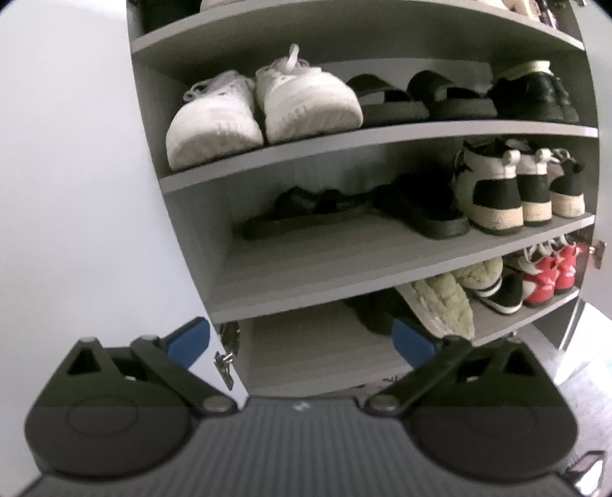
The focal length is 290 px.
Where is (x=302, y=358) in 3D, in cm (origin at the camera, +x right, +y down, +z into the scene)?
(-0.2, 18.2, 48.5)

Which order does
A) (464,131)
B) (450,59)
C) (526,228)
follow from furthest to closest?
(450,59)
(526,228)
(464,131)

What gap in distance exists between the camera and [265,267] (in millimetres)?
437

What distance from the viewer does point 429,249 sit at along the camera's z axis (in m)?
0.382

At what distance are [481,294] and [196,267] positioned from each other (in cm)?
48.7

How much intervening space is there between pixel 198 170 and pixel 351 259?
0.783 feet

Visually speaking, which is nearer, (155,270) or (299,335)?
(155,270)

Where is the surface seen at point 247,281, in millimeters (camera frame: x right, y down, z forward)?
(-82, 36, 408)

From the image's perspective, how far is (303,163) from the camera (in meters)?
0.602

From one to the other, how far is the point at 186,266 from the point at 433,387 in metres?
0.306

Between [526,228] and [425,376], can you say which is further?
[526,228]

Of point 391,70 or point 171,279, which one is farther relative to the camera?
point 391,70

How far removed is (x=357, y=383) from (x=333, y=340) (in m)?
0.104

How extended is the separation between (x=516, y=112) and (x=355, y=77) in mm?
291

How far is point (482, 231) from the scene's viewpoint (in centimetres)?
38.9

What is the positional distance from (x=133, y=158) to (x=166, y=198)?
0.071 metres

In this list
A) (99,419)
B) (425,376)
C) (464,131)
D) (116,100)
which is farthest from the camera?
(464,131)

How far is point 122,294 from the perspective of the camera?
0.196m

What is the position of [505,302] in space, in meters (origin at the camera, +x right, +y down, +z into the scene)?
(0.384, 0.086, 0.435)

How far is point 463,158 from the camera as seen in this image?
0.402 m

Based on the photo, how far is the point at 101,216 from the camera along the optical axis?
0.597 feet

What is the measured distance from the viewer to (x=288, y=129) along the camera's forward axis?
256mm

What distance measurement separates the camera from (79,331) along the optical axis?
0.454 ft
